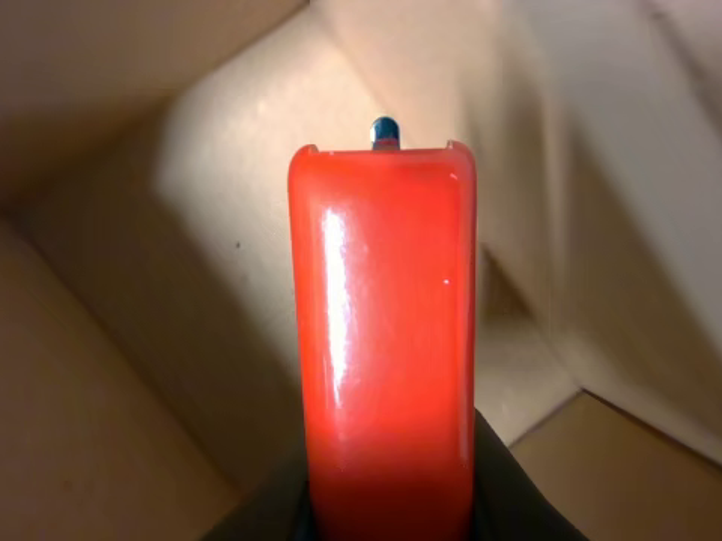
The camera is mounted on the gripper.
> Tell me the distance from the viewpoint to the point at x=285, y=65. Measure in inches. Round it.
7 inches.
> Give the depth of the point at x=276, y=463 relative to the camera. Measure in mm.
187 millimetres.
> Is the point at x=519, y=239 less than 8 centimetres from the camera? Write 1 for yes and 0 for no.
0
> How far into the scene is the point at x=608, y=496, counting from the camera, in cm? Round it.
14 centimetres.
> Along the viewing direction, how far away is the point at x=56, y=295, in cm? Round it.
17 centimetres.
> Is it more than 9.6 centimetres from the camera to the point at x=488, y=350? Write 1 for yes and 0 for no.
1
